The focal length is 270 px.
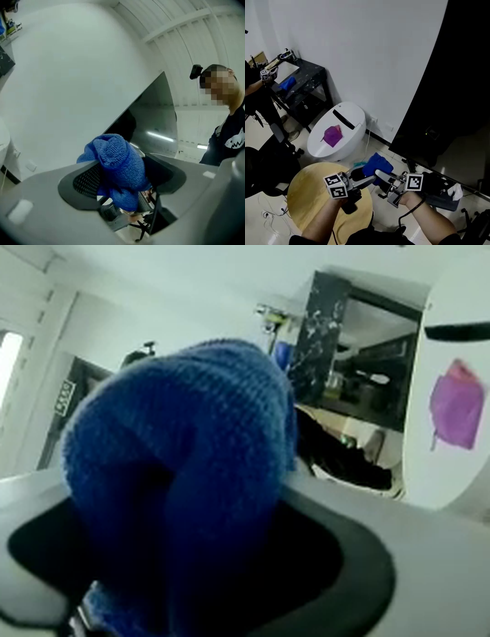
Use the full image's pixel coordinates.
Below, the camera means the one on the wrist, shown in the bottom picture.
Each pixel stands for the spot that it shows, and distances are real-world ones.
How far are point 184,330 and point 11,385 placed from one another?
1.828 metres

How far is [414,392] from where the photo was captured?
2.858 ft

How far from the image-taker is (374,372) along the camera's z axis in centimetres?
134.2

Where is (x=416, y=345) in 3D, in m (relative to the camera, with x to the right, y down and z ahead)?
(0.717, -0.330, 1.050)

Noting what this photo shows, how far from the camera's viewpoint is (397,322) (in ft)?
3.605

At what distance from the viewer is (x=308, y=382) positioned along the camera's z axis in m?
1.105

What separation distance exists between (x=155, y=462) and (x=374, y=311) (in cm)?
127.1

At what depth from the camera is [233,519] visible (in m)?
0.077

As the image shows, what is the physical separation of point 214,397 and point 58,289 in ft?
9.754

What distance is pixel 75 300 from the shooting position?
212.0 cm

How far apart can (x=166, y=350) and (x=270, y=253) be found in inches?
62.38

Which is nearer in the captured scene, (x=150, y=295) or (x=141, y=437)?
(x=141, y=437)

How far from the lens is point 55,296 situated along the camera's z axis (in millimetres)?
2014

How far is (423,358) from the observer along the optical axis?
0.831 m

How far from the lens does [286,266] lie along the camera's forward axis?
1019 millimetres

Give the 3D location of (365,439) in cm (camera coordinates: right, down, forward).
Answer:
(85.3, 1.9, 203.6)

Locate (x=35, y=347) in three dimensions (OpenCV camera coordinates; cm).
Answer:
(-203.9, -77.5, 210.5)

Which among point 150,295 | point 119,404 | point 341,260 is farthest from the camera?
point 150,295

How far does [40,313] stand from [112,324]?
76.1 centimetres

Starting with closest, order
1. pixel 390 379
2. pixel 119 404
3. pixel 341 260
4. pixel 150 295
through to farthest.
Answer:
pixel 119 404 < pixel 341 260 < pixel 390 379 < pixel 150 295

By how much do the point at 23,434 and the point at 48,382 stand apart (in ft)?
1.963

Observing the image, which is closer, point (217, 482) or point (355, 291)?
point (217, 482)
